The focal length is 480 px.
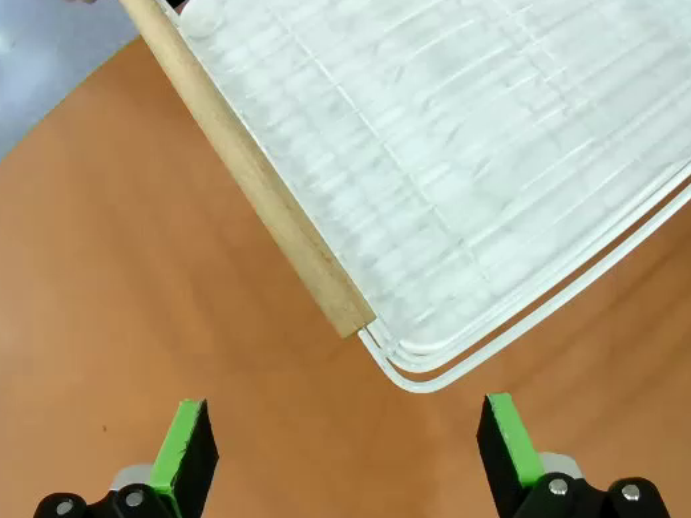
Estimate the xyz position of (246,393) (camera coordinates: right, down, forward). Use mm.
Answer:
(-63, 86, 294)

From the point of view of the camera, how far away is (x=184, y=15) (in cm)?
33.3

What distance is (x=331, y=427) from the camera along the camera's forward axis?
286 mm

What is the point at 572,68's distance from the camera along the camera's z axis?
0.297 m

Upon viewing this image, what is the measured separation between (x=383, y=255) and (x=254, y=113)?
0.436 feet

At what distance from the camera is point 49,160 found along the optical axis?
0.336 m

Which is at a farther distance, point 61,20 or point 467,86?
point 61,20

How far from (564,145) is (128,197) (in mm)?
305

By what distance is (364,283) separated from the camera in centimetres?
29.4

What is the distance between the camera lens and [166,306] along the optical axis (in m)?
0.309

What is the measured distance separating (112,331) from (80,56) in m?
1.382

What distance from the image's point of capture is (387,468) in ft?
0.914

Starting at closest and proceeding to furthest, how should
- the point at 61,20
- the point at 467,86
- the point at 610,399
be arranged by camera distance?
the point at 610,399 → the point at 467,86 → the point at 61,20

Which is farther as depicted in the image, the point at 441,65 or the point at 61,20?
the point at 61,20

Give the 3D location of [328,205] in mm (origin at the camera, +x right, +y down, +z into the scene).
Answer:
(-10, -34, 303)

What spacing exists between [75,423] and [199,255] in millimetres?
162

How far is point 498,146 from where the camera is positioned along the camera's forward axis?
0.970 feet

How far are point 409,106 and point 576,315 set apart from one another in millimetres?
172

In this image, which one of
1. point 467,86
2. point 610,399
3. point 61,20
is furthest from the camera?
point 61,20

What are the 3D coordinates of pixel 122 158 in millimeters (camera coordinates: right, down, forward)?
(-165, -76, 327)

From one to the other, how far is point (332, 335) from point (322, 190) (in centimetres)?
9.1

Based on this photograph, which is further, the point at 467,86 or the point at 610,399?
the point at 467,86

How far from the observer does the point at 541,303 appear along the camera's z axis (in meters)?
0.281
